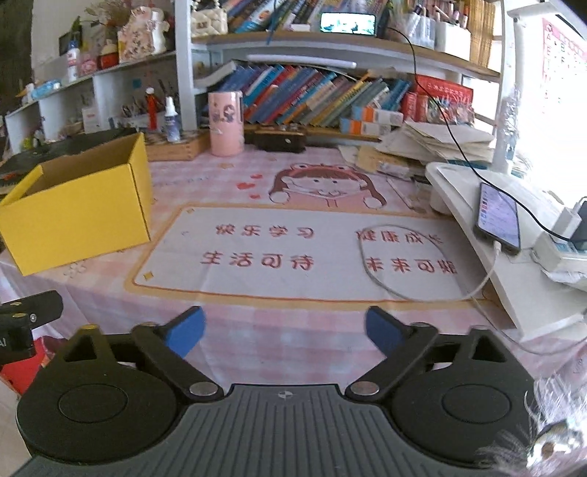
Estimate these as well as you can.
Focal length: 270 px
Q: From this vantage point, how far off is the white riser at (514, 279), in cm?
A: 23.3
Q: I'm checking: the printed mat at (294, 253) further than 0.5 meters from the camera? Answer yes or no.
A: No.
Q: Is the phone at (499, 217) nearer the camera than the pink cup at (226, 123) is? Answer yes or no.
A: Yes.
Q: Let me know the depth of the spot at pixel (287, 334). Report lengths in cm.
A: 25.4
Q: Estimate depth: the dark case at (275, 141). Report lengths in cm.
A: 65.7
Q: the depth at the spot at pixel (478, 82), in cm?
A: 69.4
